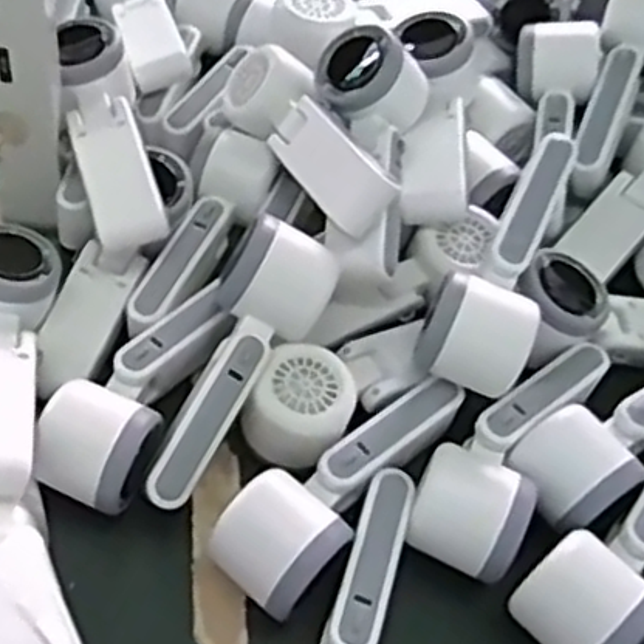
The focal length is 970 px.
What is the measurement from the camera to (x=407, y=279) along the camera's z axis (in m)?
0.600

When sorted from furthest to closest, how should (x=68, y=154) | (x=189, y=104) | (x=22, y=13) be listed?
(x=189, y=104) > (x=68, y=154) > (x=22, y=13)

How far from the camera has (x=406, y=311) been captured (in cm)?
59.2

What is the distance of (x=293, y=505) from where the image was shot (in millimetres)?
480

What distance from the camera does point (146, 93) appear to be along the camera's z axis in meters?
0.655

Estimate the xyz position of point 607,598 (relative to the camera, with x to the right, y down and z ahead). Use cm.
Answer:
(13.5, 13.2, 48.8)

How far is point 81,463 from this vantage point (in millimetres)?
478

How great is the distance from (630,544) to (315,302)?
0.203 meters

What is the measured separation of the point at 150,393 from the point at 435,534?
172 mm

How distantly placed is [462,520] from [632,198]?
28.0 cm

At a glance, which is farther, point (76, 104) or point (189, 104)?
point (189, 104)

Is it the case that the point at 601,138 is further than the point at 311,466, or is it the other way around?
the point at 601,138

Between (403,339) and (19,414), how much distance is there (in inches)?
8.91

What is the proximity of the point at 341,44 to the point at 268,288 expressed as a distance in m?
0.178

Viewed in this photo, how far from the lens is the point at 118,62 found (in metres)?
0.592

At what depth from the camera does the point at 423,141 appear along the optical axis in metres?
0.612

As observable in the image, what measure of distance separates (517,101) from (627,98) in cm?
7.4

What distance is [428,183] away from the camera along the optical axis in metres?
0.597

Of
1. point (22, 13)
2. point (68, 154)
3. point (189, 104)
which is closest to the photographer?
point (22, 13)

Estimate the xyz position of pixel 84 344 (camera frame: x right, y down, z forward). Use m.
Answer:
(-0.136, 0.013, 0.543)

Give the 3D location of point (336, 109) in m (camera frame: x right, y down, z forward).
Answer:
(0.009, -0.130, 0.591)

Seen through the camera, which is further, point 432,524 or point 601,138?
point 601,138

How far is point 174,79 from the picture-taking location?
664mm
